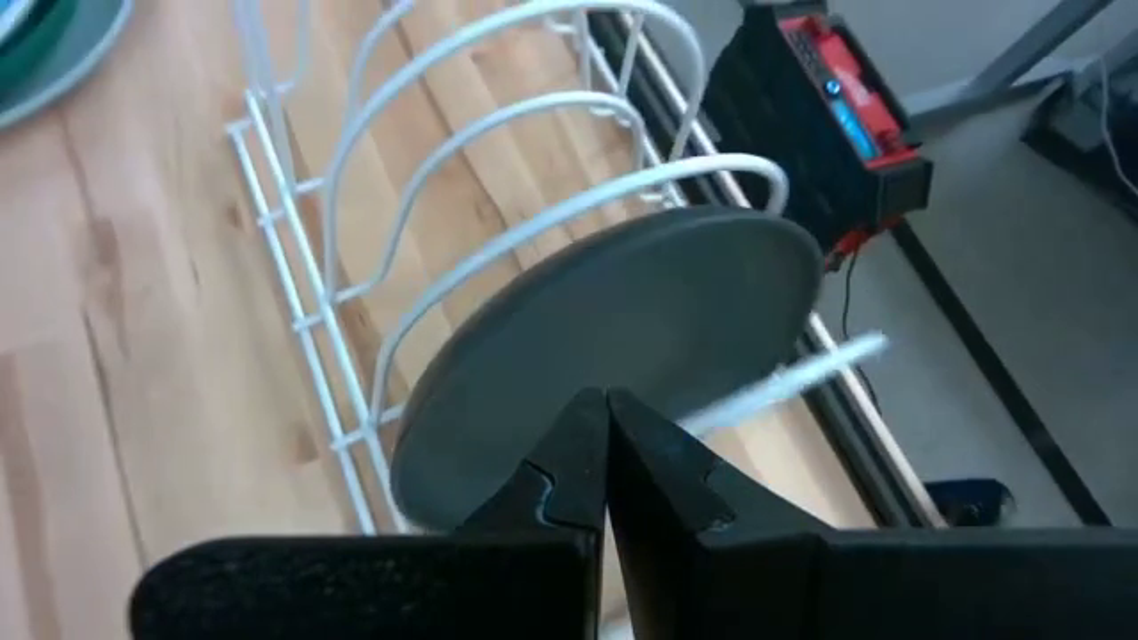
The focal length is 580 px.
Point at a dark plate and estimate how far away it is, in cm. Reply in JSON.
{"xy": [673, 267], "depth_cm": 18.6}
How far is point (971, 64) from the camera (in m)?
1.837
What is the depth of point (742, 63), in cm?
126.6
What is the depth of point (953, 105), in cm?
168.8
